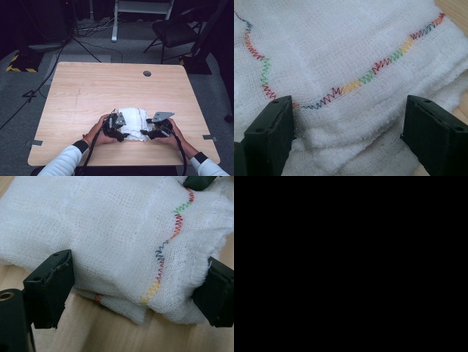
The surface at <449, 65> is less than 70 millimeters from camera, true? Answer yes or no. no
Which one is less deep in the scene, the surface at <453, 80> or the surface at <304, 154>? the surface at <304, 154>
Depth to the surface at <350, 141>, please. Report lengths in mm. 82 millimeters
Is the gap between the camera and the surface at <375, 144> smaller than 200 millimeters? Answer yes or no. yes
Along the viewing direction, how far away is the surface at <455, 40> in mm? 106 millimeters
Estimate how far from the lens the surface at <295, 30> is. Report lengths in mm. 101 millimeters
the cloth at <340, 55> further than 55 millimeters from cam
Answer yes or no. yes
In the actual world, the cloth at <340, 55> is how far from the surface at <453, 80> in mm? 58 millimeters
